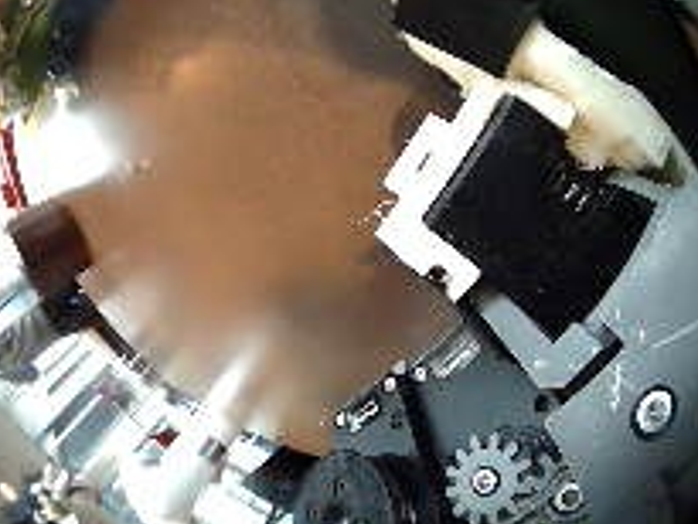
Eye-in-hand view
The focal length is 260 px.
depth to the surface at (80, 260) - 0.22 m
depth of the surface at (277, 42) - 0.06 m
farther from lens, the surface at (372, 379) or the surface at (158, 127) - the surface at (372, 379)
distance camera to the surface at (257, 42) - 0.07 m
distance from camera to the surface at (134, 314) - 0.27 m
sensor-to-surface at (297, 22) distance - 0.06 m
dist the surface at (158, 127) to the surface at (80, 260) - 0.28 m
